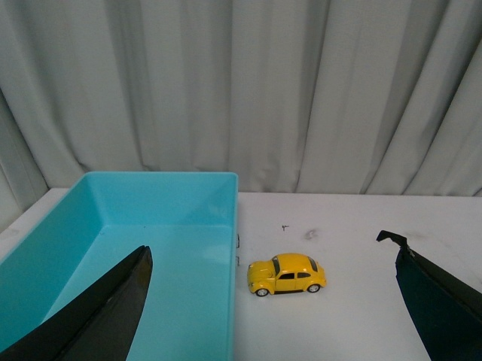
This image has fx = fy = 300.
Operator: In this wrist-cam shot, is the teal box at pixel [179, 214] right of the fingers? Return JSON.
Robot: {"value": false}
Operator: How far must the end effector move forward until its tips are level with the teal box, in cm? Return JSON.
Robot: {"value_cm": 33.2}
